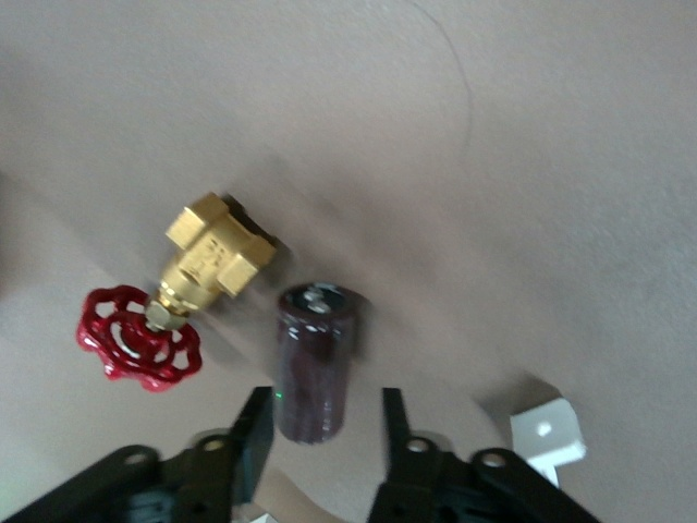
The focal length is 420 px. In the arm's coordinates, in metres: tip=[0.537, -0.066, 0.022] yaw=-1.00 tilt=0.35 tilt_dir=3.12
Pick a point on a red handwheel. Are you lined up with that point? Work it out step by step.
Red handwheel: at (154, 351)
Where the gripper would land: (327, 420)
Offset right in the image: about -0.070 m
Offset up in the image: about 0.026 m
Image right, in the arm's axes = (cos(yaw), sin(yaw)) = (cos(-1.00), sin(-1.00)) = (0.540, -0.841)
Image up, in the arm's axes = (-sin(yaw), cos(yaw)) = (0.841, 0.540)
Move = offset right * image right + offset up * image up = -0.070 * (0.540, -0.841) + 0.026 * (0.841, 0.540) = (-0.016, 0.073) m
Goal = tip + move = (0.537, -0.066) + (-0.016, 0.073) = (0.521, 0.007) m
Distance to move = sqrt((-0.016)^2 + 0.073^2) = 0.075 m
Lined up (within 0.02 m)? 0.075 >= 0.02, so no
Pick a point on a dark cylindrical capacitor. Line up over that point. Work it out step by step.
Dark cylindrical capacitor: at (317, 361)
Where the gripper would land: (327, 420)
Offset right in the image: about -0.003 m
Offset up in the image: about 0.028 m
Image right, in the arm's axes = (cos(yaw), sin(yaw)) = (cos(-1.00), sin(-1.00)) = (0.540, -0.841)
Image up, in the arm's axes = (-sin(yaw), cos(yaw)) = (0.841, 0.540)
Move = offset right * image right + offset up * image up = -0.003 * (0.540, -0.841) + 0.028 * (0.841, 0.540) = (0.022, 0.018) m
Goal = tip + move = (0.537, -0.066) + (0.022, 0.018) = (0.559, -0.048) m
Distance to move = sqrt(0.022^2 + 0.018^2) = 0.028 m
Lined up already (within 0.02 m)? 0.028 >= 0.02, so no
